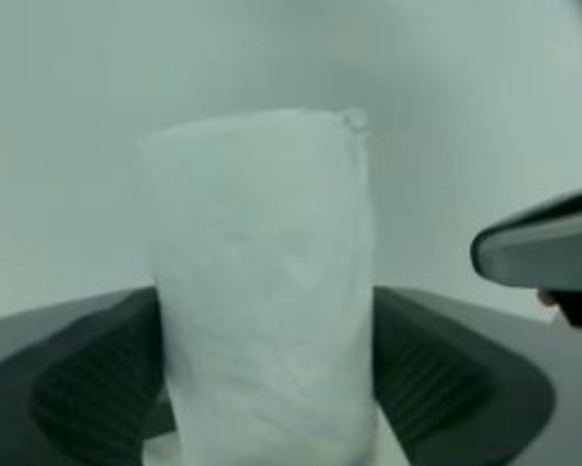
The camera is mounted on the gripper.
**Tell me the distance from the viewpoint to the point at <383, 261>.**
38.0 cm

**Where in the image do you see the roll, and how far from the camera (in centimetres)?**
<260, 310>, 7.0 cm

